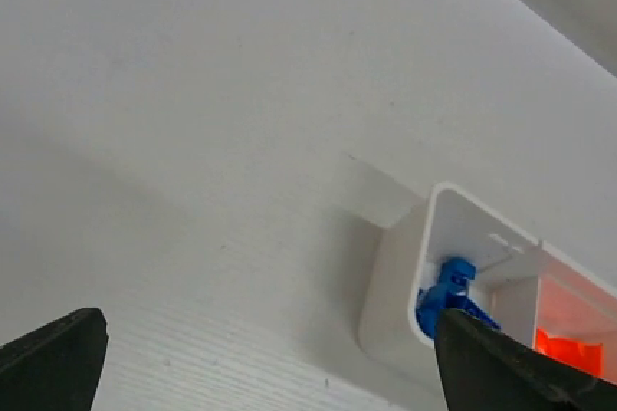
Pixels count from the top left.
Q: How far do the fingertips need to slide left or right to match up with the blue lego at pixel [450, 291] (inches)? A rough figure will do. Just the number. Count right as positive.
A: 4
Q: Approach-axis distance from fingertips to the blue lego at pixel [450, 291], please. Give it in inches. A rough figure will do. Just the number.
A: 5
